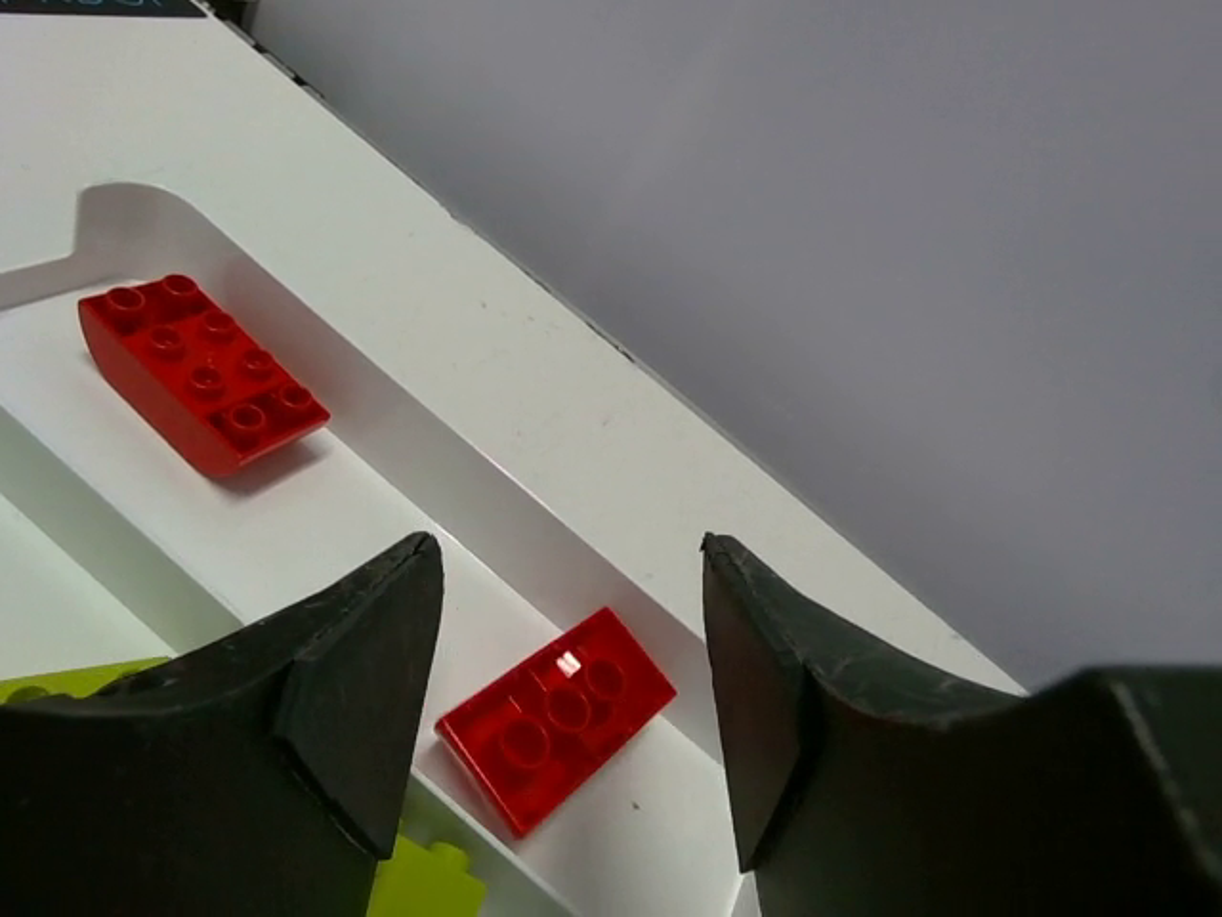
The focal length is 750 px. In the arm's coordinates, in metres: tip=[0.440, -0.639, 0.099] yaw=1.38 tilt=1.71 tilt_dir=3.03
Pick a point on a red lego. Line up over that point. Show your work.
Red lego: pixel (176, 354)
Going straight down, the gripper lands at: (473, 675)
Offset right in the image ≈ -0.095 m
Offset up in the image ≈ 0.067 m
Image right, in the arm's axes = (cos(yaw), sin(yaw)) = (cos(1.38), sin(1.38)) = (0.190, 0.982)
Image up, in the arm's axes = (-sin(yaw), cos(yaw)) = (-0.982, 0.190)
Move = offset right * image right + offset up * image up = -0.095 * (0.190, 0.982) + 0.067 * (-0.982, 0.190) = (-0.084, -0.081) m
New position = tip + move = (0.440, -0.639) + (-0.084, -0.081) = (0.356, -0.720) m
Distance to move = sqrt((-0.084)^2 + (-0.081)^2) = 0.117 m
Already lined up (within 0.02 m)? 0.117 >= 0.02, so no
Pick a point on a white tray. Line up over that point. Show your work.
White tray: pixel (134, 558)
Going straight down, the gripper lands at: (473, 675)
Offset right in the image ≈ -0.078 m
Offset up in the image ≈ 0.005 m
Image right, in the arm's axes = (cos(yaw), sin(yaw)) = (cos(1.38), sin(1.38)) = (0.190, 0.982)
Image up, in the arm's axes = (-sin(yaw), cos(yaw)) = (-0.982, 0.190)
Move = offset right * image right + offset up * image up = -0.078 * (0.190, 0.982) + 0.005 * (-0.982, 0.190) = (-0.020, -0.076) m
New position = tip + move = (0.440, -0.639) + (-0.020, -0.076) = (0.420, -0.715) m
Distance to move = sqrt((-0.020)^2 + (-0.076)^2) = 0.079 m
Already lined up (within 0.02 m)? 0.079 >= 0.02, so no
